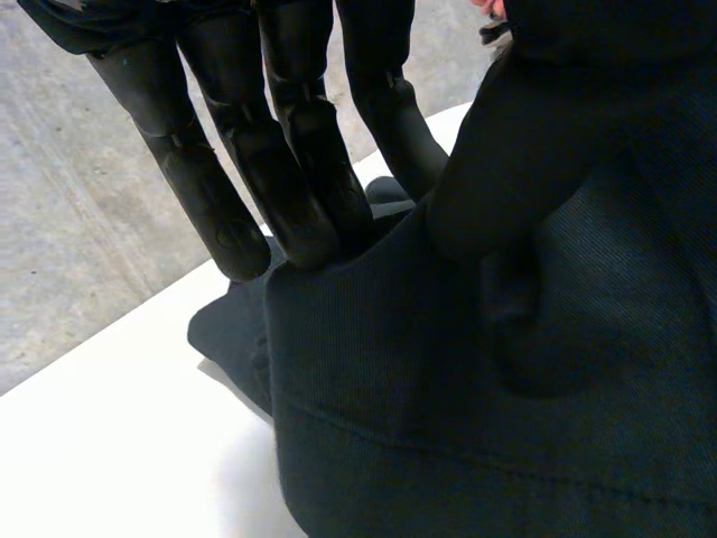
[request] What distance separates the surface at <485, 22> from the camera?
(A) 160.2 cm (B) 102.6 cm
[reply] B
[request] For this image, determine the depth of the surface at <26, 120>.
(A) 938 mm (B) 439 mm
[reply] B
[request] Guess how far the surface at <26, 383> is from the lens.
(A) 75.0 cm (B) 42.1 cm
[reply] B
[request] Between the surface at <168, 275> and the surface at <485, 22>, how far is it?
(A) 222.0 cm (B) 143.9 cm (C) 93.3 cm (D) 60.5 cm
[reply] C
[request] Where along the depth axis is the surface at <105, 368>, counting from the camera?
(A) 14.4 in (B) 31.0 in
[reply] A
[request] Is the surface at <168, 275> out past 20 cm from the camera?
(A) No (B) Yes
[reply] B
